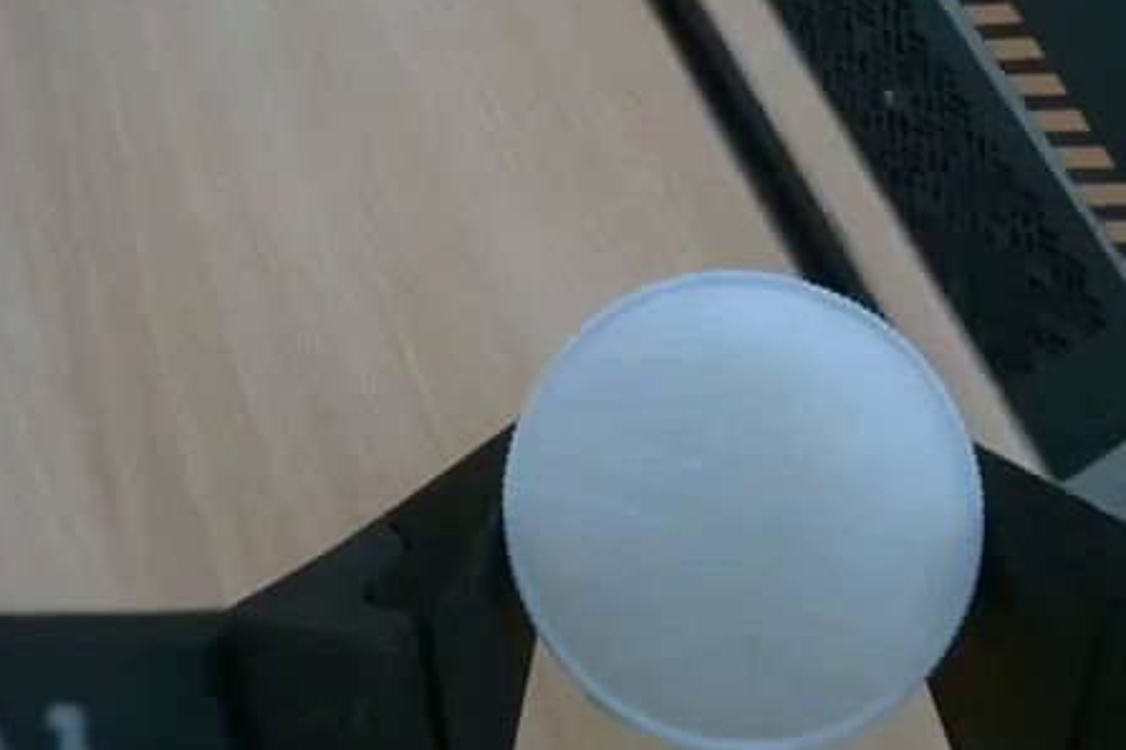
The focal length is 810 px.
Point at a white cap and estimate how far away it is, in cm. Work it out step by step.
Position in the image: (740, 483)
Opposite edges: (506, 513), (980, 513)
Apparent span = 980 - 506 = 474 px
True span ≈ 4.4 cm
Distance from the camera = focal length × true span / apparent span = 810 × 4.4 / 474 = 7.5 cm
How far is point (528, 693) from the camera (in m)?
0.146
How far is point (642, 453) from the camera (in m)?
0.076
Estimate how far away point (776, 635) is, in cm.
7.2
